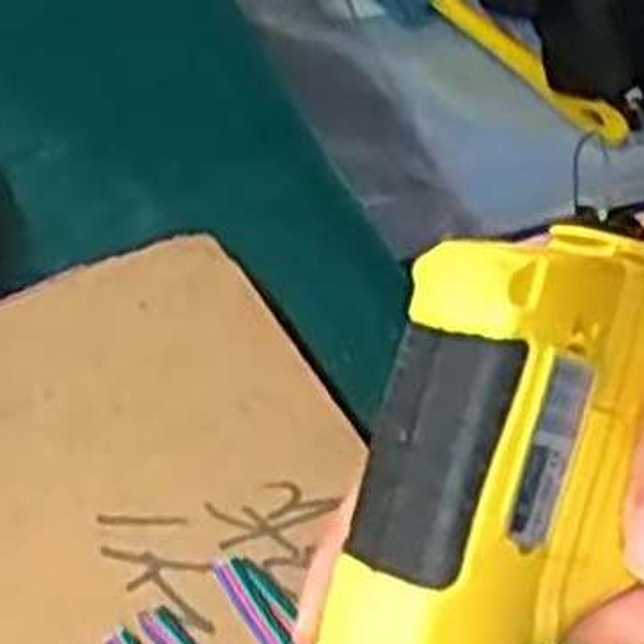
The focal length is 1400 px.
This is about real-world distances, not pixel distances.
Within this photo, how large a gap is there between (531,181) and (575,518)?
65.9 cm

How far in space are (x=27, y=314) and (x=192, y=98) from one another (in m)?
0.111

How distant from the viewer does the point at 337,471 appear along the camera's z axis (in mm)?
350

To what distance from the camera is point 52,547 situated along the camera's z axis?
13.27 inches

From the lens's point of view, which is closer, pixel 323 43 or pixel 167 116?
pixel 167 116

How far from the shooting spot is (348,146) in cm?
90.1

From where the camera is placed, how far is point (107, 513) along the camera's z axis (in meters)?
0.343

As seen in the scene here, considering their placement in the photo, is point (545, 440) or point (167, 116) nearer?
point (545, 440)

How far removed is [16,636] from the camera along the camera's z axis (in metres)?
0.325

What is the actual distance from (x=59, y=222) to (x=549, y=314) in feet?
0.700

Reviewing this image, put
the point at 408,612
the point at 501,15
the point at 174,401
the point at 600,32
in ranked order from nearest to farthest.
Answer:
the point at 408,612
the point at 174,401
the point at 600,32
the point at 501,15

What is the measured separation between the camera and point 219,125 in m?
0.438

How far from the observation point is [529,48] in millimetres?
955

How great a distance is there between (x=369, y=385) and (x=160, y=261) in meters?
0.068

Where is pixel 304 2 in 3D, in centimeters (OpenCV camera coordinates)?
(-1.3, -22.7, 98.5)

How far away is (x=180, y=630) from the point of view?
32.6 cm

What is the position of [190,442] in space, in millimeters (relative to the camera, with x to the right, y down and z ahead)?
(-33, 30, 353)

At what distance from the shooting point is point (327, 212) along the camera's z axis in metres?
0.414

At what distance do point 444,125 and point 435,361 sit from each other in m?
0.709

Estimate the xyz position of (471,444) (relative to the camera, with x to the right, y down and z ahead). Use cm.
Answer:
(2.5, 2.0, 23.1)

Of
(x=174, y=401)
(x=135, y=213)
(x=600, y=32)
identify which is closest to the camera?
(x=174, y=401)

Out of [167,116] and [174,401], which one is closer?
[174,401]

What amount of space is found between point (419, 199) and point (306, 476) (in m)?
0.549
